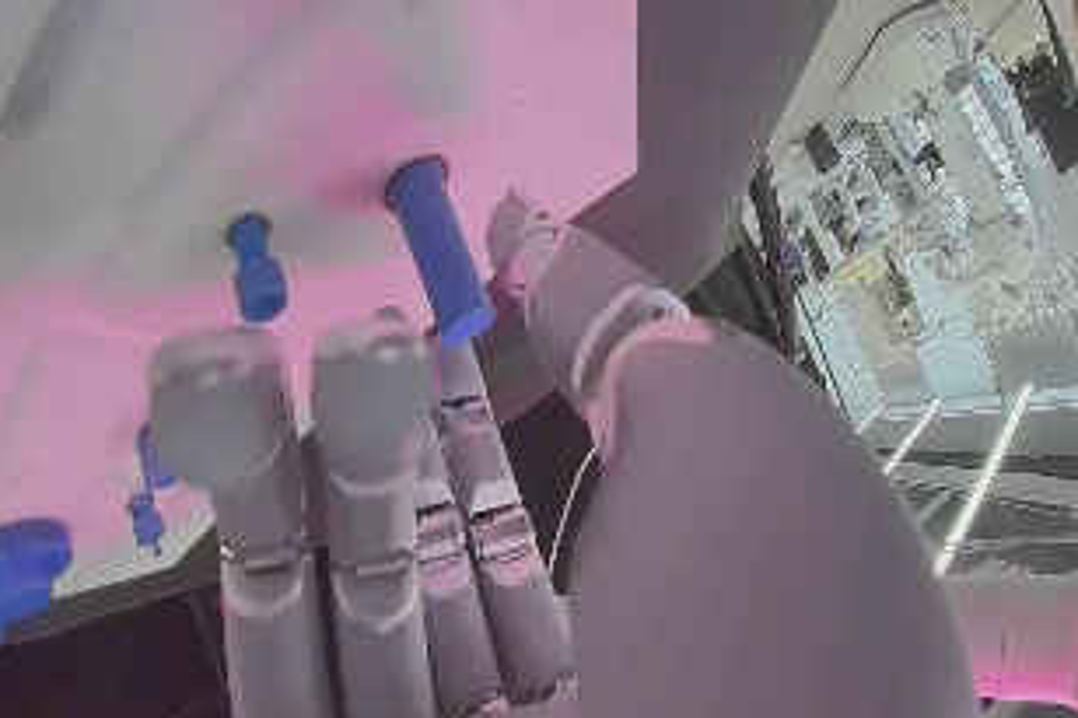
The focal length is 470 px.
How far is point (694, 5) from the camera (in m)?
0.14
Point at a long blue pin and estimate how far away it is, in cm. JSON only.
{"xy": [453, 288], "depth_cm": 12.2}
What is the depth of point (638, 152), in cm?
21.7
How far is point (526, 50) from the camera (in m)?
0.12
